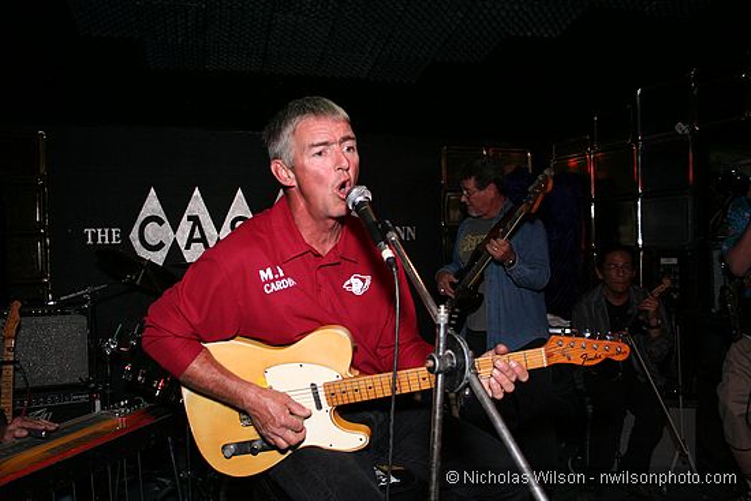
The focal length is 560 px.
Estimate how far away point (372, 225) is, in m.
1.690
